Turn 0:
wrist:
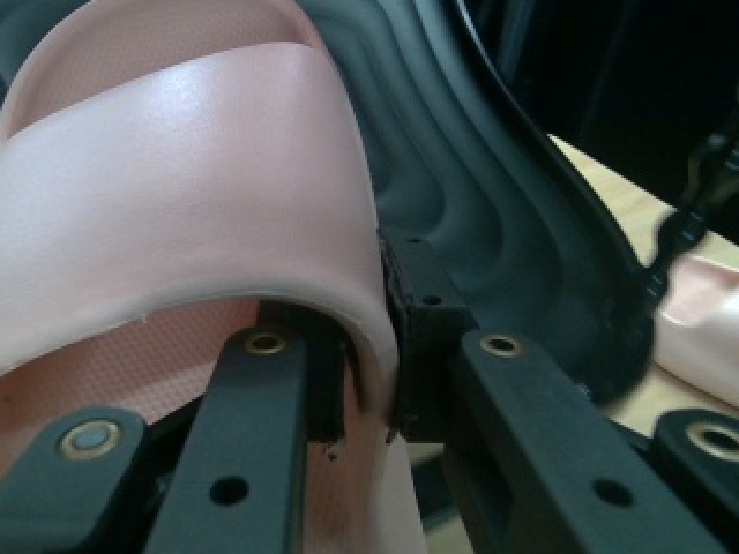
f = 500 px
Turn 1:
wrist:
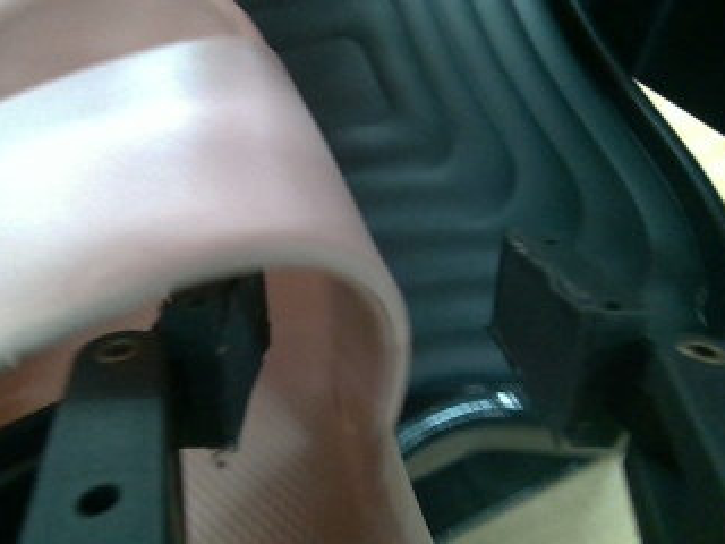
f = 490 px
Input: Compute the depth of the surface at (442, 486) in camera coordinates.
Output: roughly 22.3 centimetres
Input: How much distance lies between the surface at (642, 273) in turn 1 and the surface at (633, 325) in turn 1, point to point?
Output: roughly 11.9 centimetres
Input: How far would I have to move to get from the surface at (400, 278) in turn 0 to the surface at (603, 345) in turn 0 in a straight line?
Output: roughly 14.0 centimetres
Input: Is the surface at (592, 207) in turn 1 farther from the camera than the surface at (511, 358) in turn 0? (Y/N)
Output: Y
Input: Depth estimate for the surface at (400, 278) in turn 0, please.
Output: roughly 9.5 centimetres
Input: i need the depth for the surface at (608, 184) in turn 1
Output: roughly 19.2 centimetres
